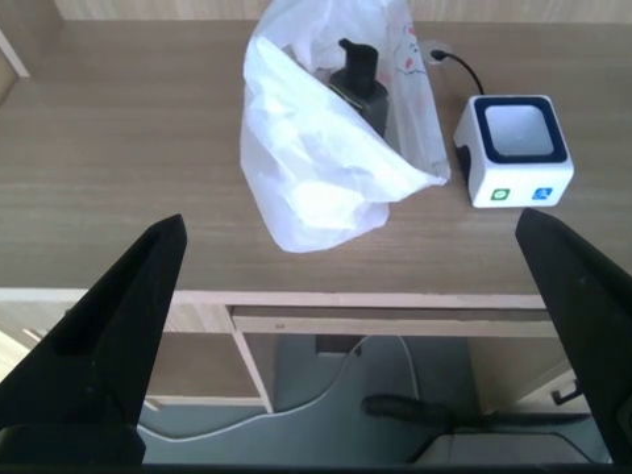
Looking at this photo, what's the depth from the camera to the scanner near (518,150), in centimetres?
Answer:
45.0
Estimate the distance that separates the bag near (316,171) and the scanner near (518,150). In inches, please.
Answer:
9.3
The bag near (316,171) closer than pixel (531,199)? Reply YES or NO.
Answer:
YES
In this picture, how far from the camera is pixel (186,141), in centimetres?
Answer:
52.9
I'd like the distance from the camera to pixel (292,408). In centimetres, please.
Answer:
102.3
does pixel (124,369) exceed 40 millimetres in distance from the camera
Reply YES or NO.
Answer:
YES
